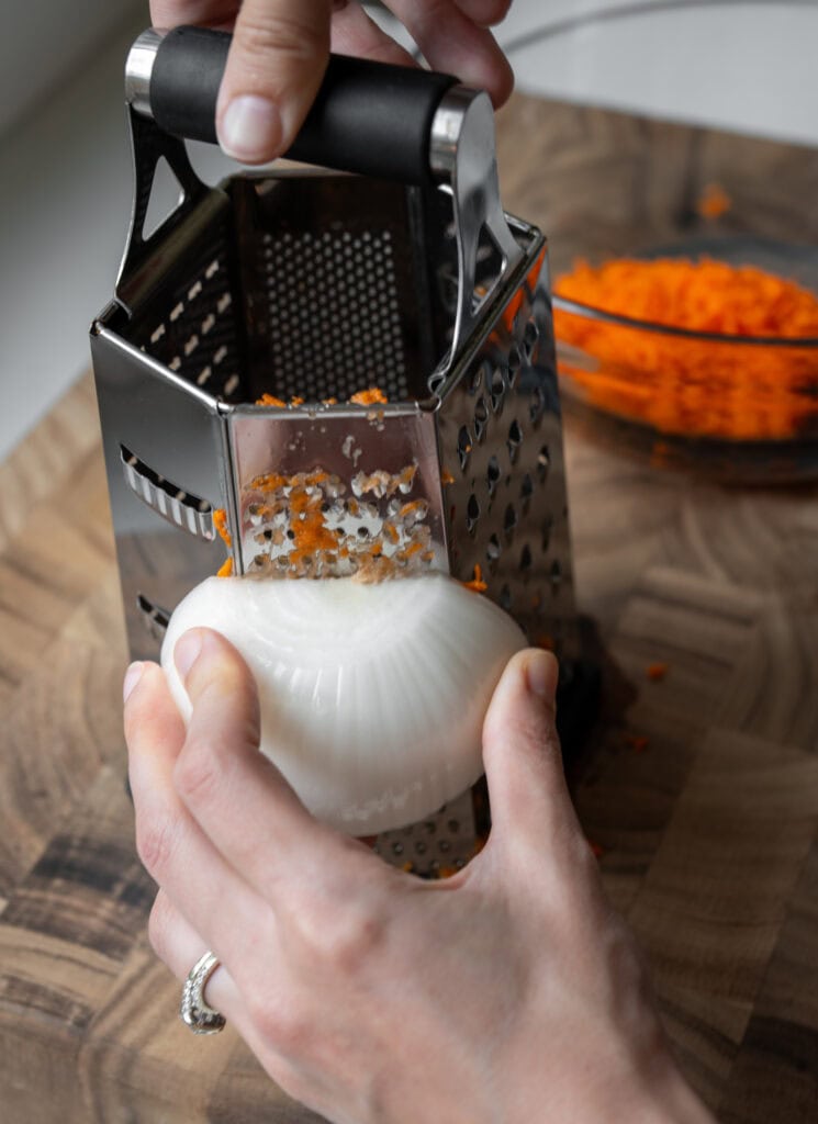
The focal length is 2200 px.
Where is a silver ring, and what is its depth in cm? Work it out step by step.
Pixel: (197, 998)
Endpoints: (200, 1033), (204, 953)
Size in pixels = √((204 - 200)² + (1033 - 953)²) = 80 px
True size ≈ 1.8 cm
Distance from the camera = focal length × true size / size in pixels = 2200 × 1.8 / 80 = 49.5 cm
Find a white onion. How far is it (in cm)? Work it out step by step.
Pixel: (361, 686)
Endpoints: (176, 611), (479, 737)
Size in pixels = √((479 - 176)² + (737 - 611)²) = 328 px
True size ≈ 7.1 cm
Distance from the camera = focal length × true size / size in pixels = 2200 × 7.1 / 328 = 47.6 cm
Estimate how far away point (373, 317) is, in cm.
60.5
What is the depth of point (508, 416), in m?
0.534
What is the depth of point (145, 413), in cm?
50.8
